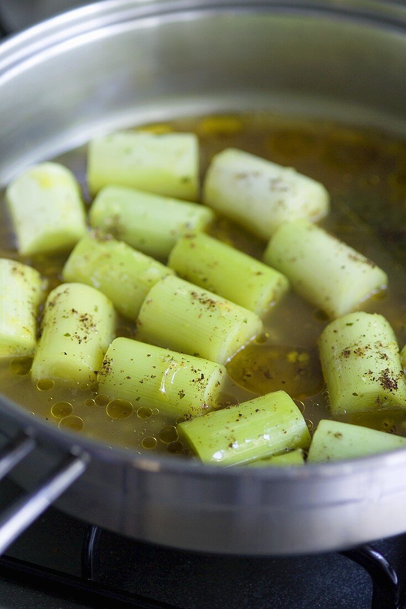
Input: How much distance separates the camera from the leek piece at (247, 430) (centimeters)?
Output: 42.4 centimeters.
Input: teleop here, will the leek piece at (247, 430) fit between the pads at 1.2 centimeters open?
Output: No.
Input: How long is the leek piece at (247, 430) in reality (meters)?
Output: 0.052 meters.
